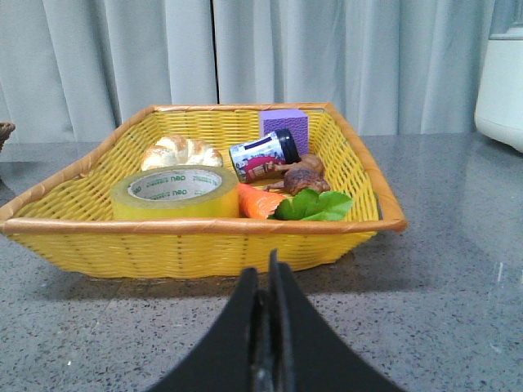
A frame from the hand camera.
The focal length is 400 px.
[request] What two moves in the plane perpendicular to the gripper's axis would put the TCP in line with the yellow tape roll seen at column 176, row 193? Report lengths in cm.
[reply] left 8.7 and down 7.5
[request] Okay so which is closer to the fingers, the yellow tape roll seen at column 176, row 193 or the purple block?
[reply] yellow tape roll
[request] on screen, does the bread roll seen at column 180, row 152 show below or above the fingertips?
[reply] Above
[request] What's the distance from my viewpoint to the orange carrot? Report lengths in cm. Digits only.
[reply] 35.2
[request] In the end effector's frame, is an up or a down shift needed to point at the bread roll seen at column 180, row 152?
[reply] down
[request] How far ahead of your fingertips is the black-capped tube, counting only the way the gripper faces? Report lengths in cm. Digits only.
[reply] 35.7
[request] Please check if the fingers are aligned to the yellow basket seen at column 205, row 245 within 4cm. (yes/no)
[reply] No
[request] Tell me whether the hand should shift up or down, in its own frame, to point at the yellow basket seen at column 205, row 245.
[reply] down
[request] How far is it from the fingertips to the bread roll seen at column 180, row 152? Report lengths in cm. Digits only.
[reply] 39.8
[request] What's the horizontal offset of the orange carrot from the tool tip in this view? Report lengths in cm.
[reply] left 0.3
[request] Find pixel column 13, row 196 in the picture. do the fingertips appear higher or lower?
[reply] Lower
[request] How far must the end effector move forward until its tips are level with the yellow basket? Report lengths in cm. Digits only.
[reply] 15.5
